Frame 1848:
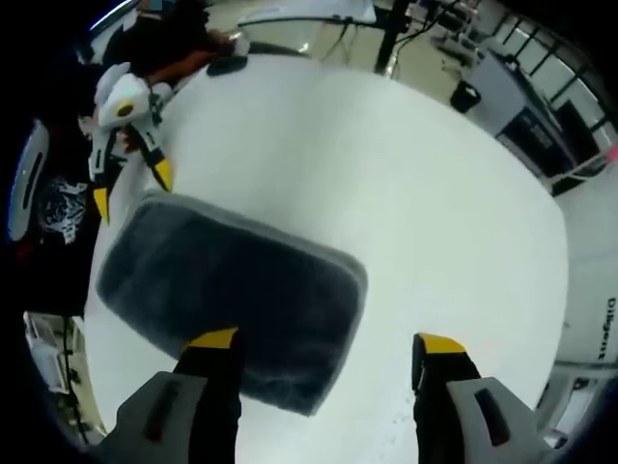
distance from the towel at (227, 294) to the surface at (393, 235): 0.199 m.
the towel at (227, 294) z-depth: 0.186 m.
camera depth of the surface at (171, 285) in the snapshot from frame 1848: 0.179 m.
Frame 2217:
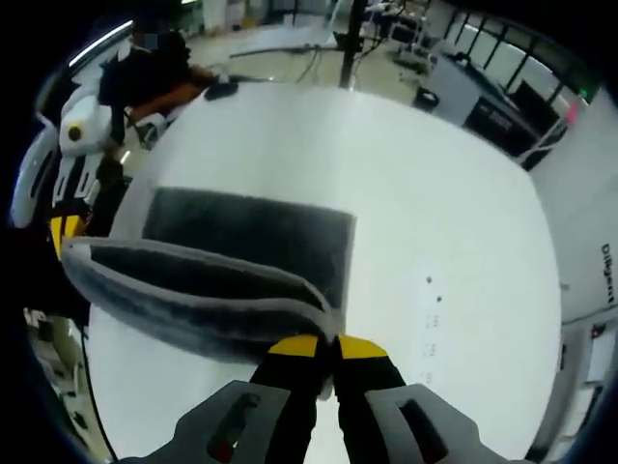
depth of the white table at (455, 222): 0.306 m.
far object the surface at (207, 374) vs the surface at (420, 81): The surface at (420, 81).
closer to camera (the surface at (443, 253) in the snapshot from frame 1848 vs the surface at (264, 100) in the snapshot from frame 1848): The surface at (443, 253) in the snapshot from frame 1848.
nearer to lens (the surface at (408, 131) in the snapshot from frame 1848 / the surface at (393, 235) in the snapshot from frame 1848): The surface at (393, 235) in the snapshot from frame 1848.
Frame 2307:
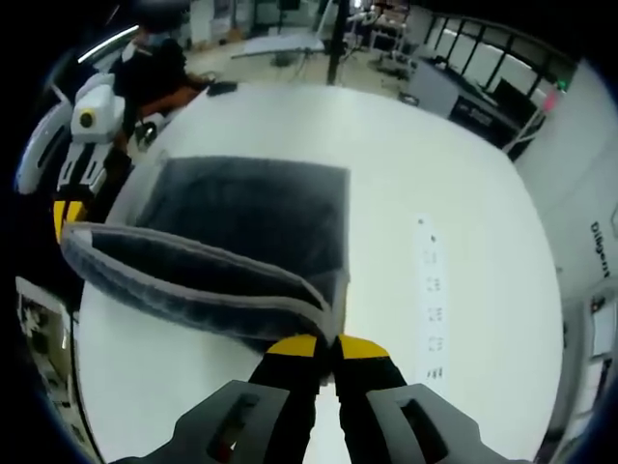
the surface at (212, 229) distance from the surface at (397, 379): 0.260 m.
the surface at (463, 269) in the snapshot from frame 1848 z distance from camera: 0.236 m.
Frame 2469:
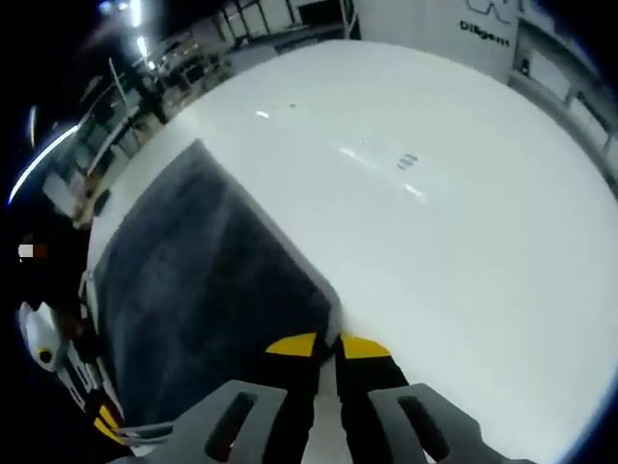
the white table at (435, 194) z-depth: 0.160 m.
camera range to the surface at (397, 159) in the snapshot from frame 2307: 0.360 m.
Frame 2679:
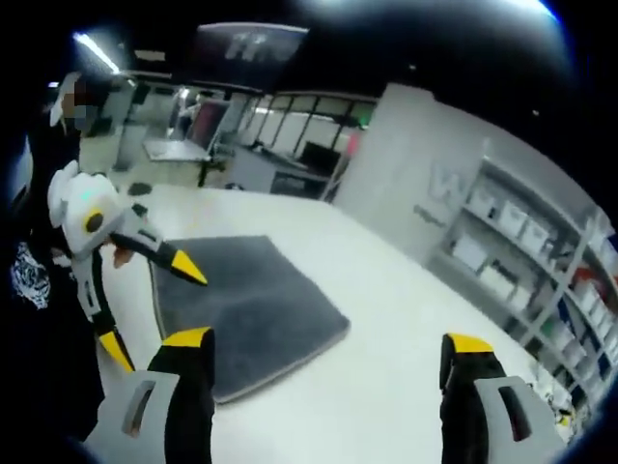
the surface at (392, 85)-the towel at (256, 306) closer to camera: The towel at (256, 306).
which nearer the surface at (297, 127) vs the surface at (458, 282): The surface at (458, 282).
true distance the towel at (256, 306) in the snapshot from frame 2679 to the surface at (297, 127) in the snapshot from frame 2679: 4.731 m.
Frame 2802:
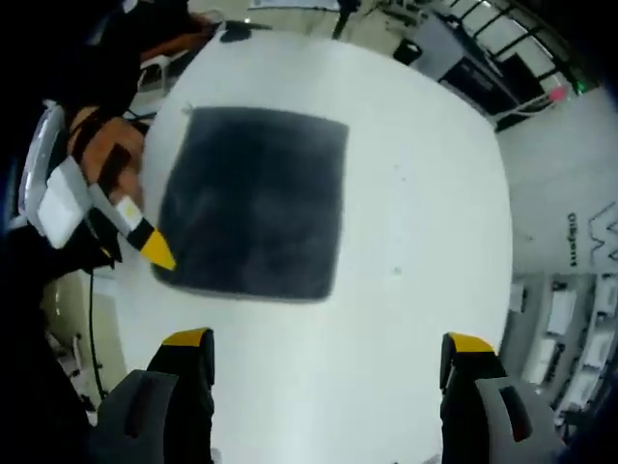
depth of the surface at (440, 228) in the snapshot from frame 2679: 2.327 m.
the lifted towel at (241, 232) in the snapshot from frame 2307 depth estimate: 0.246 m.
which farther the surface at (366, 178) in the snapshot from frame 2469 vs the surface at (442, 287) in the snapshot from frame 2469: The surface at (366, 178) in the snapshot from frame 2469.
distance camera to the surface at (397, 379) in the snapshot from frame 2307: 0.062 m.
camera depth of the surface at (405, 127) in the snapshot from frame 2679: 2.365 m.
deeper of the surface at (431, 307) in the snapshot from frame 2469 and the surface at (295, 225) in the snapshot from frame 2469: The surface at (295, 225) in the snapshot from frame 2469.
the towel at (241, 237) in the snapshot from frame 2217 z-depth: 0.253 m.
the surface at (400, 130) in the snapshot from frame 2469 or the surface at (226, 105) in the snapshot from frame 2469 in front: The surface at (400, 130) in the snapshot from frame 2469.
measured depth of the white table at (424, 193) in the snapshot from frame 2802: 0.420 m.
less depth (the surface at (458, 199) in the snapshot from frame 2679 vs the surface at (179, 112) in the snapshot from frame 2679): The surface at (458, 199) in the snapshot from frame 2679.
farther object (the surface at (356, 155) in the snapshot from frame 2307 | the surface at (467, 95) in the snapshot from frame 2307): The surface at (467, 95) in the snapshot from frame 2307.
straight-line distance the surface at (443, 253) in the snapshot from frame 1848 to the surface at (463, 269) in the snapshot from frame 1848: 0.044 m.
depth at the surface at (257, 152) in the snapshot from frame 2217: 0.317 m.
